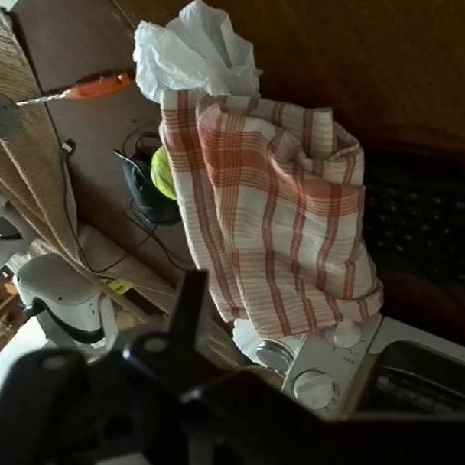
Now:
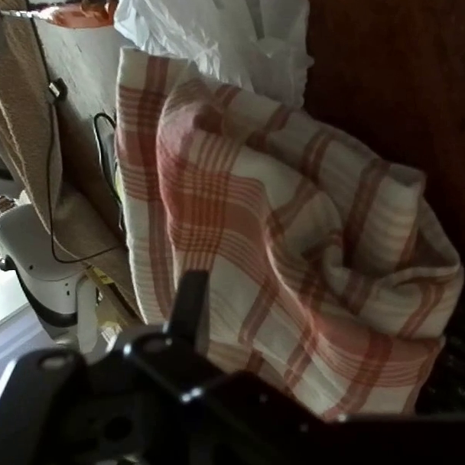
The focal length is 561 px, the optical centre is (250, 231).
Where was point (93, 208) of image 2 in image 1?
[102, 234]
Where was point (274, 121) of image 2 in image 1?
[251, 106]
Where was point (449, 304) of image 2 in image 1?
[360, 164]
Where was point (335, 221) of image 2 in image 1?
[296, 142]
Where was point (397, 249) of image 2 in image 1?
[329, 145]
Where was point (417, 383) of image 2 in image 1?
[359, 212]
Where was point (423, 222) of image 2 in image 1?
[337, 130]
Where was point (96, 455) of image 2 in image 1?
on the gripper
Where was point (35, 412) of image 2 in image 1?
on the gripper
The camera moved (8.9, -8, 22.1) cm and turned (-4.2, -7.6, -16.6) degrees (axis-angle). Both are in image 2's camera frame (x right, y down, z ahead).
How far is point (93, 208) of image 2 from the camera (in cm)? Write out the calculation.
Match in image 1: (102, 234)
Lens distortion: small
Corrected for the turn = (102, 234) rotated by (4.2, 7.6, 16.6) degrees = (189, 163)
Shift in x = 189 - 93 = 96 px
Pixels from centre = 189 - 250 = -61 px
Depth = (focal length × move right - pixels from centre × move ahead) / shift = (561 × 8.9 - (-61) × 22.1) / 96 = (4992.9 - (-1348.1)) / 96 = 6341 / 96 = 66.1 cm
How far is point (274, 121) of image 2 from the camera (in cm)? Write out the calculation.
Match in image 1: (251, 106)
Lens distortion: small
Corrected for the turn = (251, 106) rotated by (4.2, 7.6, 16.6) degrees = (369, 77)
Shift in x = 369 - 274 = 95 px
Pixels from centre = 369 - 250 = 119 px
Depth = (focal length × move right - pixels from centre × move ahead) / shift = (561 × 8.9 - 119 × 22.1) / 95 = (4992.9 - 2629.9) / 95 = 2363 / 95 = 24.9 cm
